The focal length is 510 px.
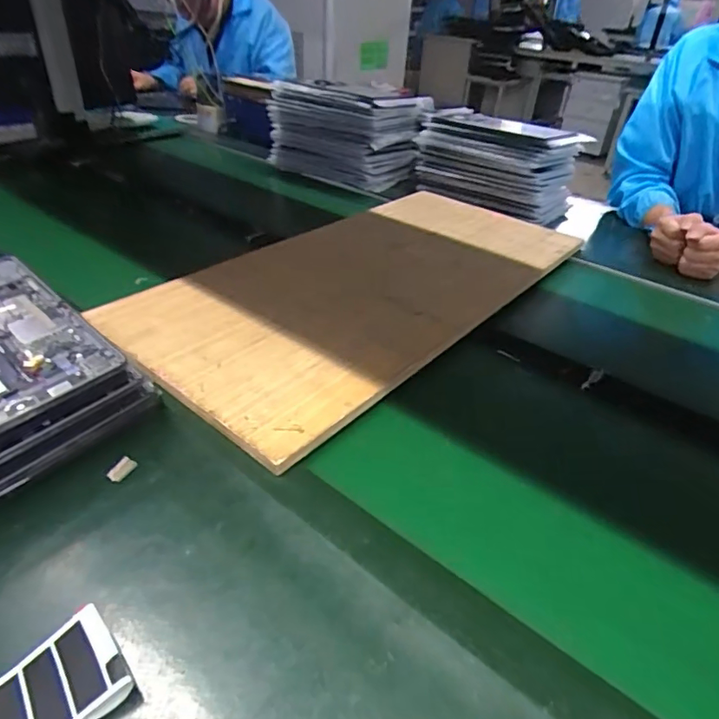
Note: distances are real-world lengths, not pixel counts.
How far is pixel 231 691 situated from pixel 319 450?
198 mm

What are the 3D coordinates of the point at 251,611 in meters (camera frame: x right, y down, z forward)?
(-0.073, 0.172, 0.348)

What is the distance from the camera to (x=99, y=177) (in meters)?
1.100

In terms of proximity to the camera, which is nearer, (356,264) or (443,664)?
(443,664)

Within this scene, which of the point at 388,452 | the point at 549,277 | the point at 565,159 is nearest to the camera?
the point at 388,452

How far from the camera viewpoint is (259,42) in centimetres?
192.4

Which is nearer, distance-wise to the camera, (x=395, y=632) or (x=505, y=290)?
(x=395, y=632)

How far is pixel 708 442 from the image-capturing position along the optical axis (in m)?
0.522

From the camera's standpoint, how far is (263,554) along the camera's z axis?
1.241 feet

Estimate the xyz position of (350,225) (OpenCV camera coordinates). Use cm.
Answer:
(-1.5, -23.2, 88.3)

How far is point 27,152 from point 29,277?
0.812 m

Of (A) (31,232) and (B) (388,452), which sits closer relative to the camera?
(B) (388,452)

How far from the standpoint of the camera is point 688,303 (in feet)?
2.476

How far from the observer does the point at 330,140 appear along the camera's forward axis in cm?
107.2

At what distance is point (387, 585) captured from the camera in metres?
0.366

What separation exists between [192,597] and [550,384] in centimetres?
42.8

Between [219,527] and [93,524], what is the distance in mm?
104

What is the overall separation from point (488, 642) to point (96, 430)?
35.3cm

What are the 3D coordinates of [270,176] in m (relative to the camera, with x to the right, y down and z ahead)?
(-0.210, -0.430, 1.203)

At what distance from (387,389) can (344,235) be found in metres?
0.398

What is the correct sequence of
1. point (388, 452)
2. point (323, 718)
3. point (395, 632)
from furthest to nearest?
point (388, 452) → point (395, 632) → point (323, 718)

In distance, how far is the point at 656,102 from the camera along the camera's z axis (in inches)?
38.68

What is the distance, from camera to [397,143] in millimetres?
1087
